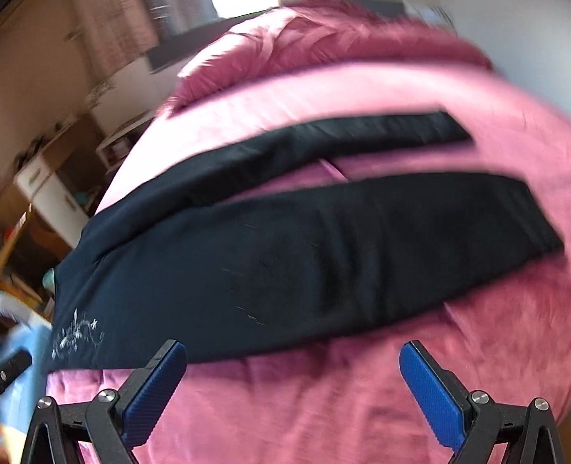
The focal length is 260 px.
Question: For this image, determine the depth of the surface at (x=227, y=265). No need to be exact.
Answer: Depth: 271 mm.

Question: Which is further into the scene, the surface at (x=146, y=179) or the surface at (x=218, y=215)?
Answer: I think the surface at (x=146, y=179).

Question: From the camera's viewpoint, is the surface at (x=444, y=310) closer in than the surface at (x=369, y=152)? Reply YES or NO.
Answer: YES

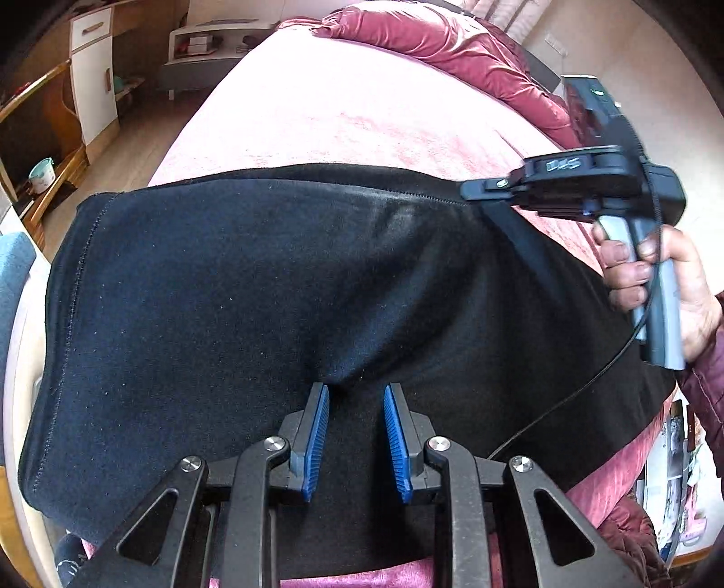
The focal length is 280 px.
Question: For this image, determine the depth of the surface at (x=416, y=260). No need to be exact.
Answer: Depth: 150 mm.

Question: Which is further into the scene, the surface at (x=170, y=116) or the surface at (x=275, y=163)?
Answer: I think the surface at (x=170, y=116).

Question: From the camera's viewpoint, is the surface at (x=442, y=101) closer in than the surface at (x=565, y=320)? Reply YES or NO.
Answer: NO

